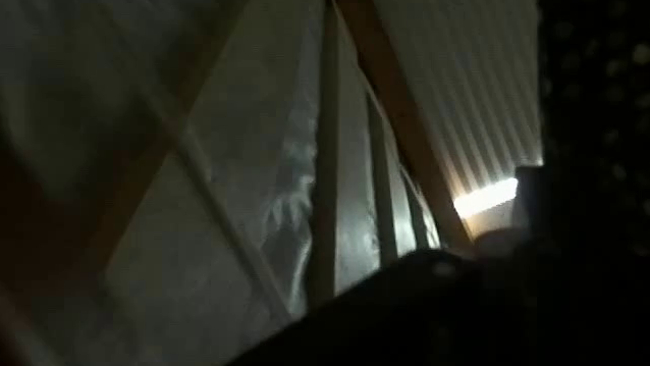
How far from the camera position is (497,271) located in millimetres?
126

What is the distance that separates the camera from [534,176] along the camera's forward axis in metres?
0.156

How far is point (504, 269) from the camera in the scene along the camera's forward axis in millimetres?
126

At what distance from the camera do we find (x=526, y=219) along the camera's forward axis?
14.3cm

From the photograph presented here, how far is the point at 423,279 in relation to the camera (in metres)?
0.115
